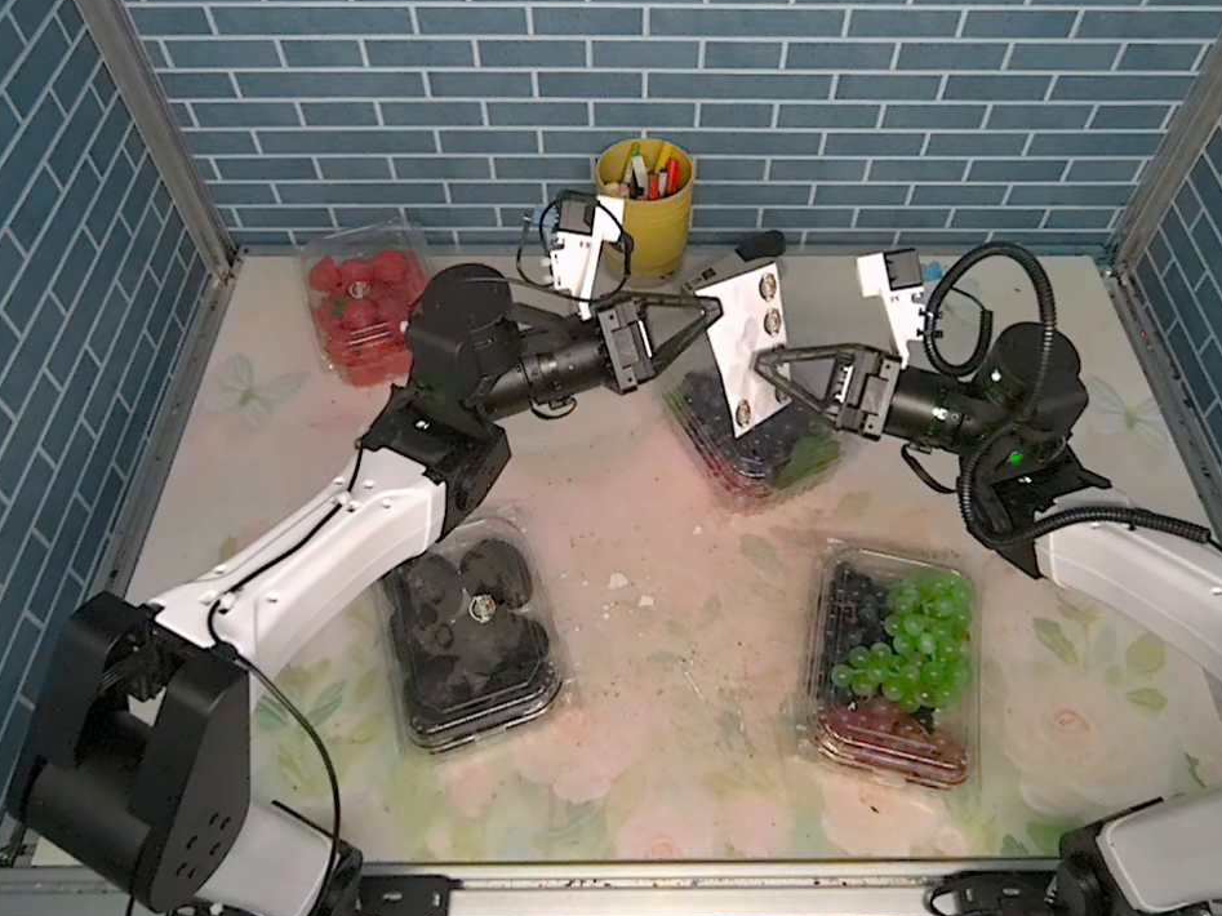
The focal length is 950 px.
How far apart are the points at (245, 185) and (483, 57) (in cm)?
36.7
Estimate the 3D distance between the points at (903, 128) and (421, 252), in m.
0.598
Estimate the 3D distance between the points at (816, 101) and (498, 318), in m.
0.639
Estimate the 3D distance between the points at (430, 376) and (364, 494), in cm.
9.1
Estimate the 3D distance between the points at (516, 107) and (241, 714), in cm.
80.2
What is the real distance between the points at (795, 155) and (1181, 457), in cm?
55.4
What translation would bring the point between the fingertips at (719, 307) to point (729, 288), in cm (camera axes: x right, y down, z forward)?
0.8, -1.5, 0.7
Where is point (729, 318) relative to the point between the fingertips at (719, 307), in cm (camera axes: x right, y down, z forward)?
1.0, 0.7, 2.3
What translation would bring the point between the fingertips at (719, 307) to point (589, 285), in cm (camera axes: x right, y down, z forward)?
-9.6, -1.4, -4.2
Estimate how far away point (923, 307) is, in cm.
73.4
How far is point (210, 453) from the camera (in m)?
1.047
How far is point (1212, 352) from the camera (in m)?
1.106
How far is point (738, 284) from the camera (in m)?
0.724
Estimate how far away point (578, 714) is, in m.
0.861
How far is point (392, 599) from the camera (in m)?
0.871
